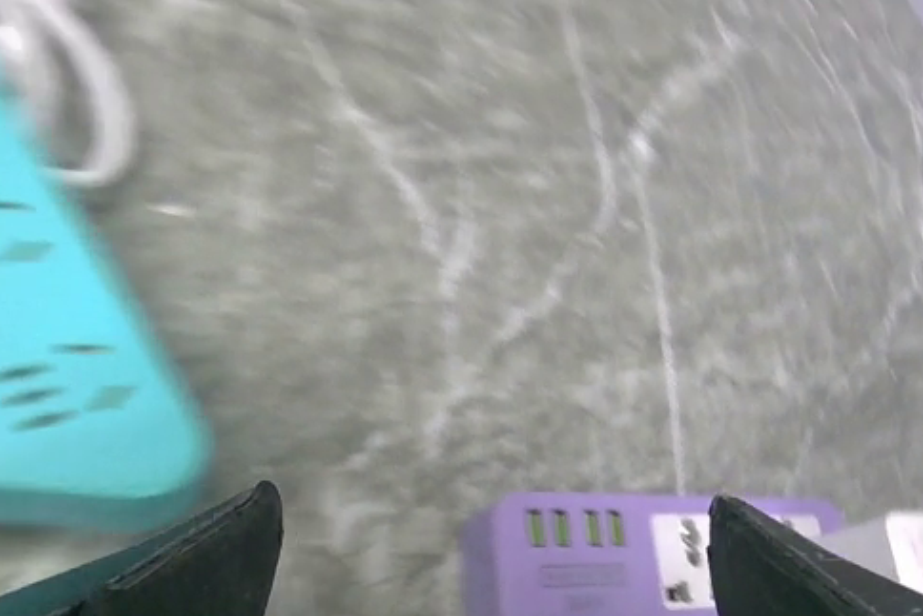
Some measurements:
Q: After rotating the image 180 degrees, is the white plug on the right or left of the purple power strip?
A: left
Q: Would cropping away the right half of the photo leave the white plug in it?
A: no
